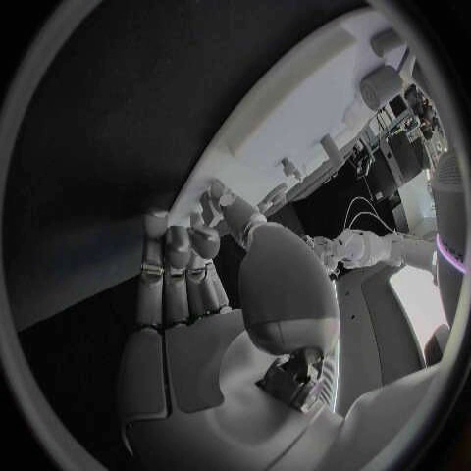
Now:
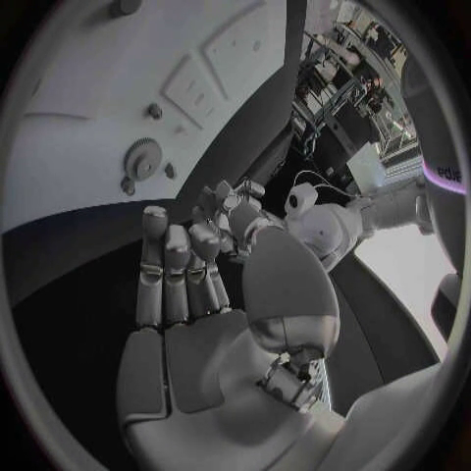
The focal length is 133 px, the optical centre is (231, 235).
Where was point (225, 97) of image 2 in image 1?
[321, 162]
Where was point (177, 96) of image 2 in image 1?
[305, 172]
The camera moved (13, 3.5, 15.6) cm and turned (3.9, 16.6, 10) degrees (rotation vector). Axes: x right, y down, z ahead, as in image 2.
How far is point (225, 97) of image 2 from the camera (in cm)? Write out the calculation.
In image 1: (321, 162)
Lens distortion: too large to triangulate
Estimated depth ~ 19.0 cm
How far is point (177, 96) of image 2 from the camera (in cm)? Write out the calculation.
In image 1: (305, 172)
Lens distortion: too large to triangulate
Estimated depth ~ 12.7 cm
